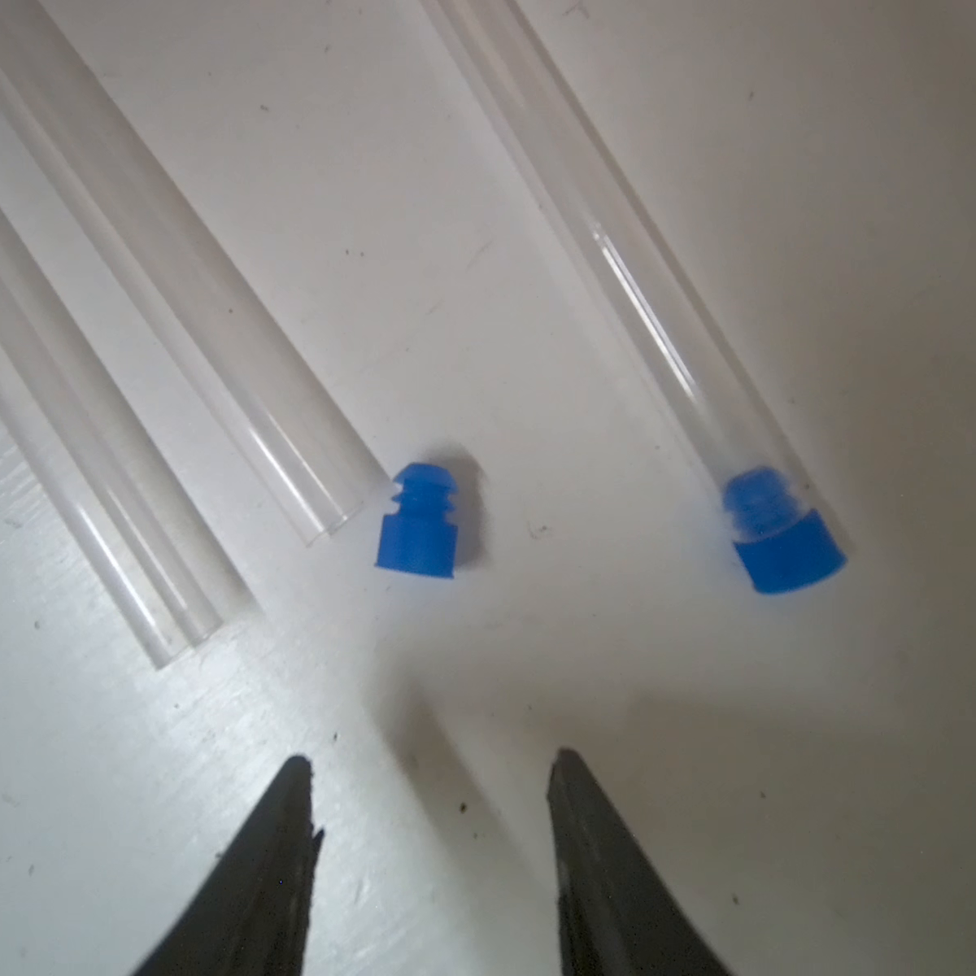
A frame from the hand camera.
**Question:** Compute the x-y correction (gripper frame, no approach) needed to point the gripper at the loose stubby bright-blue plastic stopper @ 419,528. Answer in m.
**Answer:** left: 0.001 m, up: 0.031 m

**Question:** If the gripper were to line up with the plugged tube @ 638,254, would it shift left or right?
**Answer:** right

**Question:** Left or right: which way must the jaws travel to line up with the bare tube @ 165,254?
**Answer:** left

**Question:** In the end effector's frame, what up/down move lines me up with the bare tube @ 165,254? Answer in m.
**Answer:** up: 0.075 m

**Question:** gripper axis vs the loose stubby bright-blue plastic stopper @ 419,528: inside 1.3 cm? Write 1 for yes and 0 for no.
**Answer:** 0

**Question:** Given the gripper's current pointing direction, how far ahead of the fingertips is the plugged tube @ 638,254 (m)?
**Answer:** 0.064 m

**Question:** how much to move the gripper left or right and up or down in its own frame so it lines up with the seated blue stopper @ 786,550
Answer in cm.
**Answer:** right: 7.2 cm, up: 2.7 cm

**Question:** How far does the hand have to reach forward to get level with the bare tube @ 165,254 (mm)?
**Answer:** 67 mm

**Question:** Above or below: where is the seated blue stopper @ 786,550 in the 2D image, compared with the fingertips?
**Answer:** above

